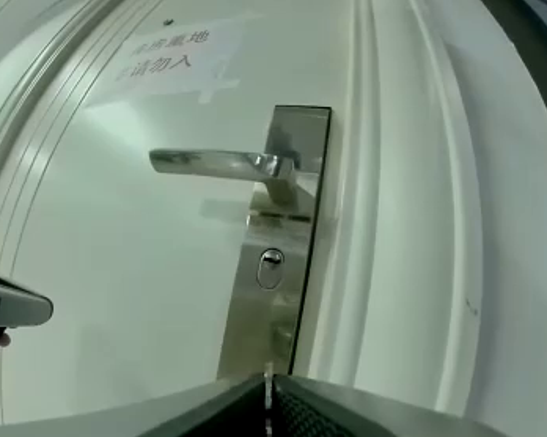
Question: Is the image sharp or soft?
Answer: It's a bit soft, with low fine detail and some wide-angle distortion.

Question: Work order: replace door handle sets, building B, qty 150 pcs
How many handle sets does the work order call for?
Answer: It calls for 150 pcs.

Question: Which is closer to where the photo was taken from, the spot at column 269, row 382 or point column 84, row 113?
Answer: the spot at column 269, row 382

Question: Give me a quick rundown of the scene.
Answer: The camera is facing a white door with a metal lever handle and a keyhole on a long metal plate. A sign with red Chinese characters is on the door, and a white frame and wall are to the right. Parts of the gripper show at the bottom.

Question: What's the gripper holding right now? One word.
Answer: Nothing

